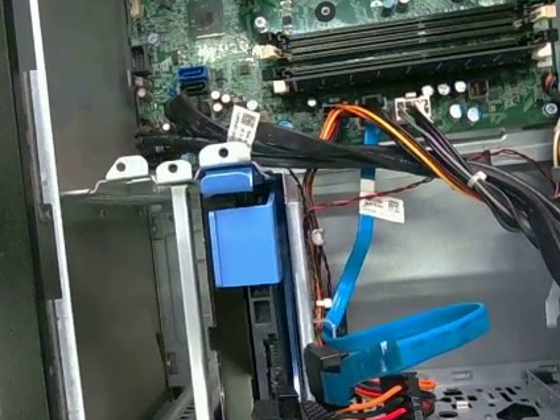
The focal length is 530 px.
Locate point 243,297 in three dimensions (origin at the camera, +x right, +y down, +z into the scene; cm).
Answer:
(-1.3, 3.0, 17.9)

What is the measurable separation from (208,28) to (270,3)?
0.132ft

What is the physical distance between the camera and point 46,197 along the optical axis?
17.0 cm

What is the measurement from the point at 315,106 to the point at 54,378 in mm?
204

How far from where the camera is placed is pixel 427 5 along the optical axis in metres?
0.308

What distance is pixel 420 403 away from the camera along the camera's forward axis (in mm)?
181

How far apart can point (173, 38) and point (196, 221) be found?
17.8 centimetres

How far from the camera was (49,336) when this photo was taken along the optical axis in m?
0.168

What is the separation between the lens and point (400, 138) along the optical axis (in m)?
0.259

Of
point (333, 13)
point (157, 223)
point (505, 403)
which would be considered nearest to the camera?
point (505, 403)

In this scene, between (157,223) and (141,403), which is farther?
(157,223)

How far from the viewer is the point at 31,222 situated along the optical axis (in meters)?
0.166

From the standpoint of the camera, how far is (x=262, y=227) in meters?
0.175

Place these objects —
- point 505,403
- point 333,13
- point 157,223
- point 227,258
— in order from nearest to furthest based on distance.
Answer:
point 227,258
point 505,403
point 333,13
point 157,223

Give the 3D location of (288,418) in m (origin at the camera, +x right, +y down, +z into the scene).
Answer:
(0.002, 0.061, 0.151)

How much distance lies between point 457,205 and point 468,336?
151 mm

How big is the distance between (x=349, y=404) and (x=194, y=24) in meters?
0.243

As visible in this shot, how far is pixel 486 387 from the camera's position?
31.0 cm

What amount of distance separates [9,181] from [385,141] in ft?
0.599

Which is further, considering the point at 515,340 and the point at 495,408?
the point at 515,340

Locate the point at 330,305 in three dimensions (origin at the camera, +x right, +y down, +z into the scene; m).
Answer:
(0.025, 0.047, 0.257)

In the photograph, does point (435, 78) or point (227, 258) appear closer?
point (227, 258)

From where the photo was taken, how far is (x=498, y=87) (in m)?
0.304
